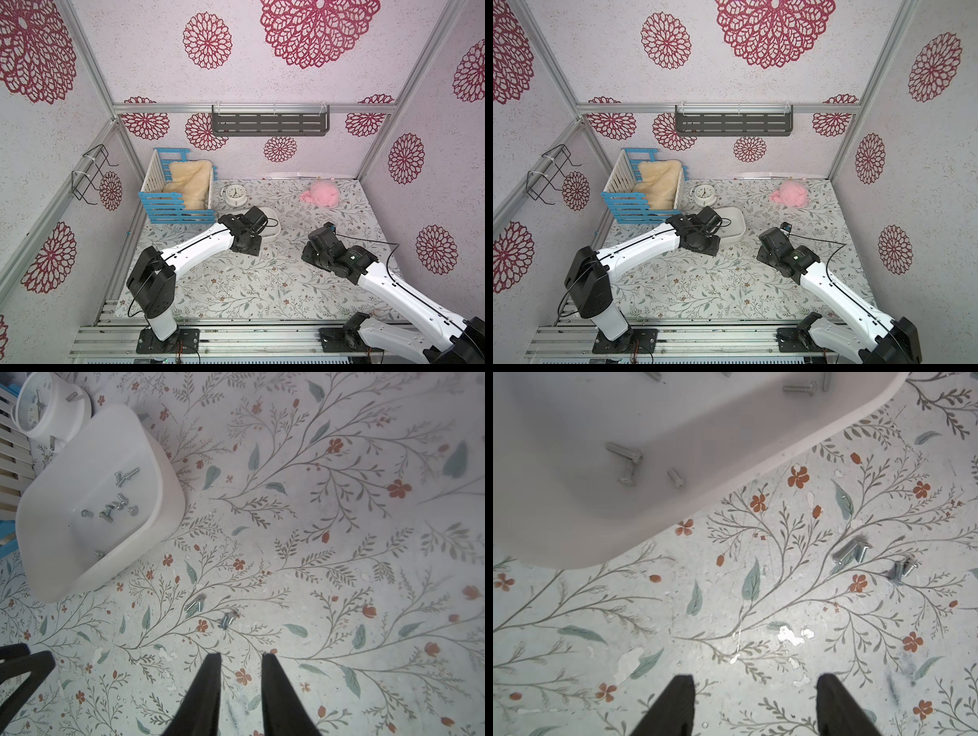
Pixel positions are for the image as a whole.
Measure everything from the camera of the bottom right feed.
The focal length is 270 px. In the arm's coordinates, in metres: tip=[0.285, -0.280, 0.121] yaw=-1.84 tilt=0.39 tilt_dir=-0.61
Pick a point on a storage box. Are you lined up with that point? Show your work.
Storage box: pixel (747, 436)
Going straight down, the gripper lands at: (741, 590)
Offset right in the image ~ 0.005 m
Offset up in the image ~ 0.108 m
Image right, in the arm's axes = (cos(yaw), sin(yaw)) = (cos(-1.84), sin(-1.84)) = (-0.266, -0.964)
Image up, in the arm's axes = (-sin(yaw), cos(yaw)) = (0.964, -0.266)
Move = offset right * image right + offset up * image up = 0.005 * (-0.266, -0.964) + 0.108 * (0.964, -0.266) = (0.103, -0.034) m
Goal = tip + move = (0.285, -0.280) + (0.103, -0.034) = (0.388, -0.314) m
Length of the move = sqrt(0.103**2 + (-0.034)**2) = 0.108 m
Lined up (within 0.02 m)? 0.108 >= 0.02, so no
